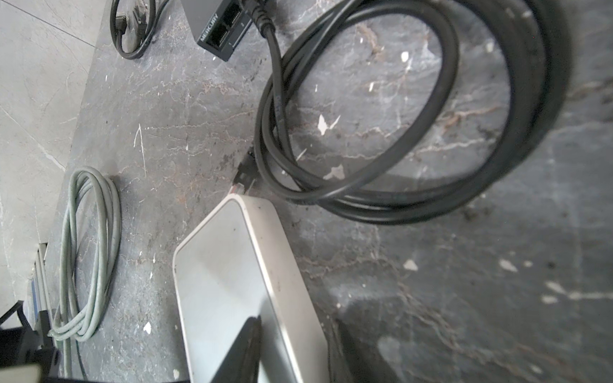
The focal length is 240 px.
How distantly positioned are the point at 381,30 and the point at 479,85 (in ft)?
0.155

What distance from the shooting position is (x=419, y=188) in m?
0.089

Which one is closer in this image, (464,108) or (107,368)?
(464,108)

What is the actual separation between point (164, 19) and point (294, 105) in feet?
0.777

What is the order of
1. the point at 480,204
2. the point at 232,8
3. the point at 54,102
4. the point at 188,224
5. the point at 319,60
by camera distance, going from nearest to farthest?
the point at 480,204 < the point at 319,60 < the point at 232,8 < the point at 188,224 < the point at 54,102

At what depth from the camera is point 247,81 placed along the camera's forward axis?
0.156m

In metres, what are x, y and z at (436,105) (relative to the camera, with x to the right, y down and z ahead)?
(0.039, -0.025, 0.075)

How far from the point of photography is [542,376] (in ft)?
0.218

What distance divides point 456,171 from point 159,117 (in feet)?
0.824

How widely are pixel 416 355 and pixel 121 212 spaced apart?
30.1 centimetres

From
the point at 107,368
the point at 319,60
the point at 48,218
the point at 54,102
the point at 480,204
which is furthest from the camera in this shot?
the point at 48,218

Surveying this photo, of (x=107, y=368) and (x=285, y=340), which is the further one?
(x=107, y=368)

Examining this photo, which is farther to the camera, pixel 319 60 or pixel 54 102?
pixel 54 102

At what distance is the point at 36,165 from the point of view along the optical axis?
490mm

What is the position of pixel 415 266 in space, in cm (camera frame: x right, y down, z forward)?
(3.8, 2.5, 8.7)

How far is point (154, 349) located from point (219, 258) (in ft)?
0.426

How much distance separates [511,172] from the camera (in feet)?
0.248

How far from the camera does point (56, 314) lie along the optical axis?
33.1 centimetres

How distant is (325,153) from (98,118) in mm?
428

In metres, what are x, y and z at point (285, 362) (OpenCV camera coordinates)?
(-0.008, 0.058, 0.086)

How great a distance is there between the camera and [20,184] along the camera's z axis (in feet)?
1.574

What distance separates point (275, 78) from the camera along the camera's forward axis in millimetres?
119

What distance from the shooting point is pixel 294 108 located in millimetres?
129
